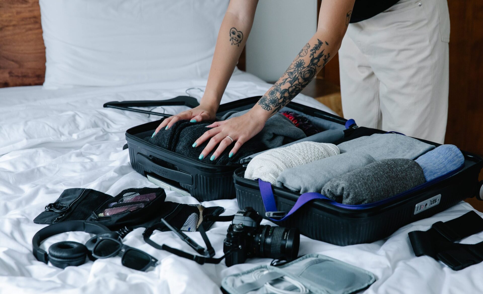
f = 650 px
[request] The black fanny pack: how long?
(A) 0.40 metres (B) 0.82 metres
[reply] A
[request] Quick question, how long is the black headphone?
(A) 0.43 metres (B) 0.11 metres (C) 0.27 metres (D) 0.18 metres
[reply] D
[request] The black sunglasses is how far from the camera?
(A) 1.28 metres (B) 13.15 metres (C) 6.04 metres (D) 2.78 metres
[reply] A
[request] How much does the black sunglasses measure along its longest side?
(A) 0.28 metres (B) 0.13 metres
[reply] B
